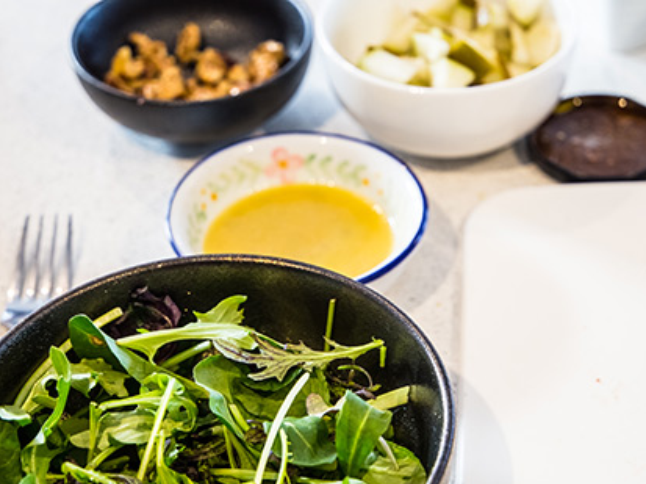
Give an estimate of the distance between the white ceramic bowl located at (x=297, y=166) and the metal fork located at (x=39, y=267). Approximately 12.1 cm.
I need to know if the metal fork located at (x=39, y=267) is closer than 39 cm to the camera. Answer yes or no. No.
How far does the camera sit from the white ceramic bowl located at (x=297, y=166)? The depth is 64.5 cm.
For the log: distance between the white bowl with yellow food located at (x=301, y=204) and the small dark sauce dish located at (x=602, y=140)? roughly 14.9 cm
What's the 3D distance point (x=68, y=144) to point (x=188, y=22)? ~8.8 cm
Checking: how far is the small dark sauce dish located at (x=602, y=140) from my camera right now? It's 67.7 cm away.
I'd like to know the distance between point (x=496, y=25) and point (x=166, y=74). Approximately 15.9 cm.
